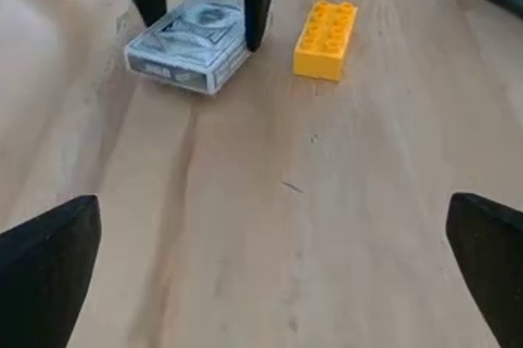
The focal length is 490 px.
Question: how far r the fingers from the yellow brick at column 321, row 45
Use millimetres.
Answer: Around 224 mm to the yellow brick at column 321, row 45.

